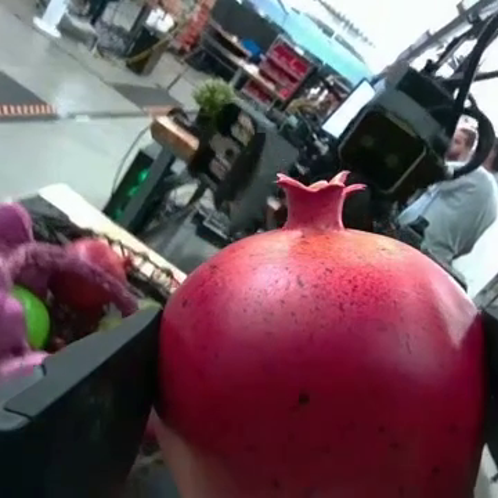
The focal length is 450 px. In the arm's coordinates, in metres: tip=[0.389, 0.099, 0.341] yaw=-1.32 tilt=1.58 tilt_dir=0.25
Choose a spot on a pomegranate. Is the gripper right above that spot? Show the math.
Pomegranate: at (321, 352)
Spot straight below the gripper: (332, 330)
Gap right in the picture ~ -0.010 m
Gap up in the picture ~ -0.026 m
Picture right, in the arm's axes = (cos(yaw), sin(yaw)) = (cos(-1.32), sin(-1.32)) = (0.248, -0.969)
Picture up, in the arm's axes = (-sin(yaw), cos(yaw)) = (0.969, 0.248)
Move = gap right * picture right + gap up * picture up = -0.010 * (0.248, -0.969) + (-0.026) * (0.969, 0.248) = (-0.028, 0.003) m
Target = tip + move = (0.389, 0.099) + (-0.028, 0.003) = (0.361, 0.102) m
Length of the move = sqrt((-0.028)**2 + 0.003**2) = 0.028 m
Lined up (within 0.02 m)? 0.028 >= 0.02, so no
